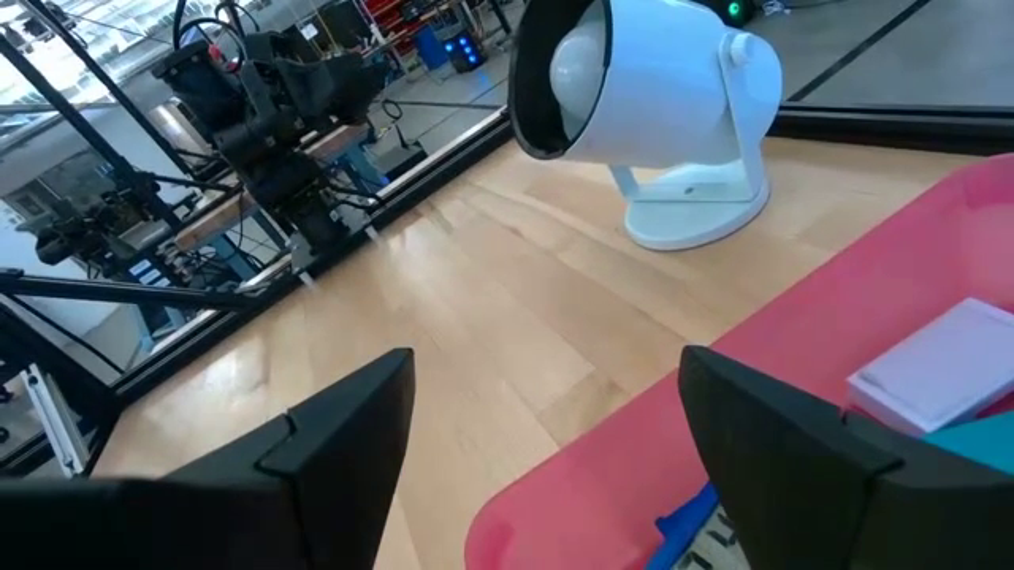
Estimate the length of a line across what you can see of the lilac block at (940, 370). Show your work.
Actual size ~ 3.8 cm
Opposite edges: (915, 333), (972, 417)
Apparent size = sqrt((972 - 915)**2 + (417 - 333)**2) = 102 px
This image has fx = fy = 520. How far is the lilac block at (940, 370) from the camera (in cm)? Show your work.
Distance from the camera = focal length * actual size / apparent size = 520 * 3.8 / 102 = 19.4 cm
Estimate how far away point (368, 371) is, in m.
0.092
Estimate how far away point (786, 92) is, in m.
2.306
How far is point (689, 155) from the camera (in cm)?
33.4
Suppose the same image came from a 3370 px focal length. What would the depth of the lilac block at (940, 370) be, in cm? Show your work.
Distance from the camera = focal length * actual size / apparent size = 3370 * 3.8 / 102 = 125.5 cm
